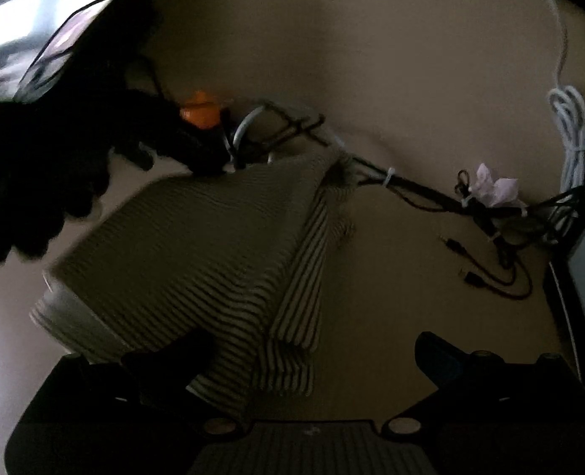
Input: Camera-to-tan tabletop at (392, 291) range? Roughly is fine.
Output: ~23 cm.
Input: Looking at this photo, what's the depth of the surface at (568, 215)? Roughly is fine.
Output: ~24 cm.
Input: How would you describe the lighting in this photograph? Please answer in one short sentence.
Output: The scene is dimly lit, with much of it in shadow.
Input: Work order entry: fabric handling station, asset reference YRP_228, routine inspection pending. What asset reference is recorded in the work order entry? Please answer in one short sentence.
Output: The recorded asset reference is YRP_228.
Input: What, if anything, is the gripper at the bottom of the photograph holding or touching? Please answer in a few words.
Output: Possibly touching the fabric, not grasping it
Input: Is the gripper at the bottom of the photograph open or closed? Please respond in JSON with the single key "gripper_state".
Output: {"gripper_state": "open"}
